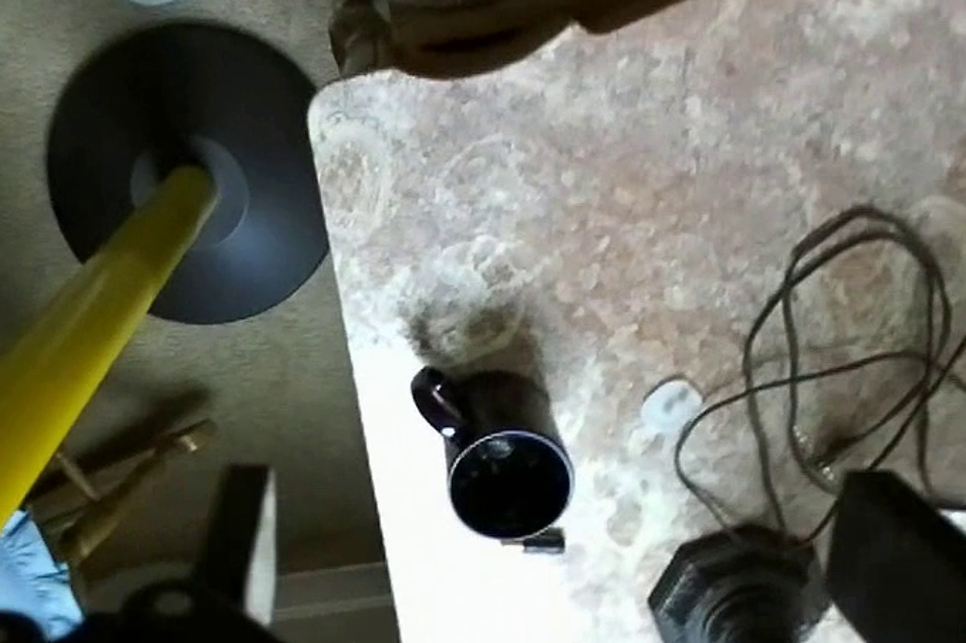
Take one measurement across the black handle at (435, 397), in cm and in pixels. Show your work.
Real size ≈ 4.9 cm
Edge pixels: (414, 376), (464, 427)
Apparent size = √((464 − 414)² + (427 − 376)²) = 71 px
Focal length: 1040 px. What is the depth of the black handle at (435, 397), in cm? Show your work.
Distance = focal length × real size ÷ apparent size = 1040 × 4.9 ÷ 71 = 71.8 cm
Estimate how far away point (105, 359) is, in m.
0.729
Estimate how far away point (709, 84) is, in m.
0.649
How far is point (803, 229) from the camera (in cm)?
68.6
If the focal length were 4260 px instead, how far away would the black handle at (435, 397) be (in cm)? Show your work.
Distance = focal length × real size ÷ apparent size = 4260 × 4.9 ÷ 71 = 294.0 cm
